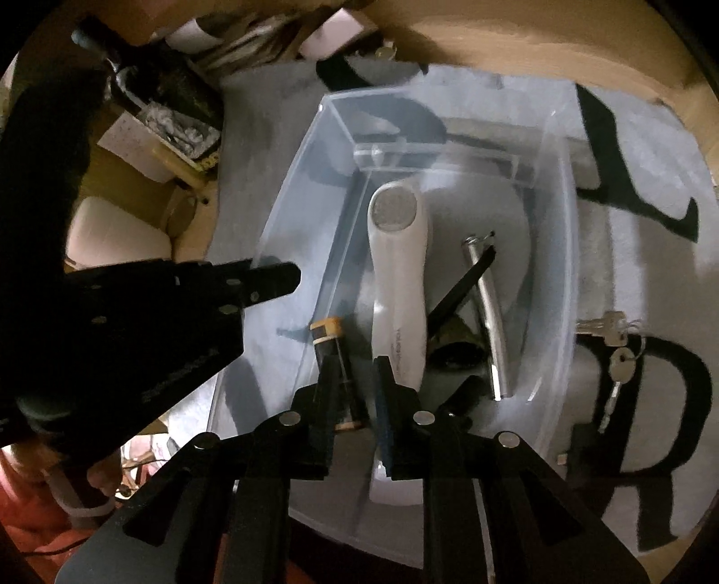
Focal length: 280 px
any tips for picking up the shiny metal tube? Grip it firmly across its narrow width, since the smooth round surface could slip or roll, and watch for the dark items next to it.
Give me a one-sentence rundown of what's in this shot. Black gripper jaws are over a clear plastic bin holding a white handheld device, a battery-like cylinder, a shiny metal tube and some dark items, all sitting on a grey cloth with big black lettering, with keys off to the right.
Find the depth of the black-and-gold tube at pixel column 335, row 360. 4.6 in
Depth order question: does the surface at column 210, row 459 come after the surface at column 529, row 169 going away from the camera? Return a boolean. false
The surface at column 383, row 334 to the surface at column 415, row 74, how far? 10.2 in
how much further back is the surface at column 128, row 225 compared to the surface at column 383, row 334 3.5 in
